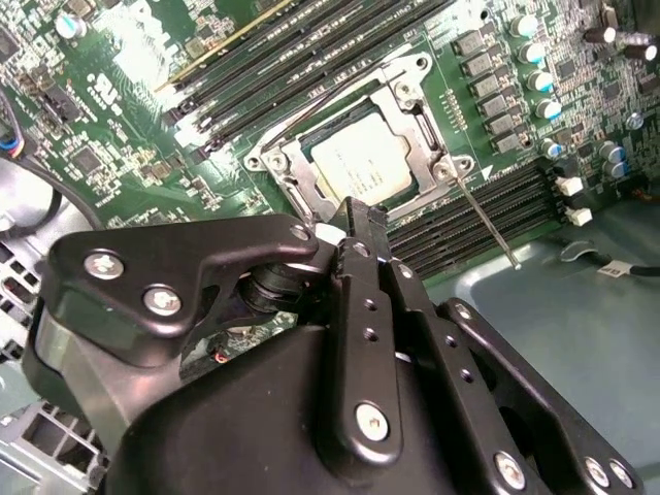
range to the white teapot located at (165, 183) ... no white teapot visible
depth of the spot at (155, 209) ... 22.3 cm
Euclidean the spot at (357, 328)–the spot at (654, 281) ... 17.1 cm
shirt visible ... no
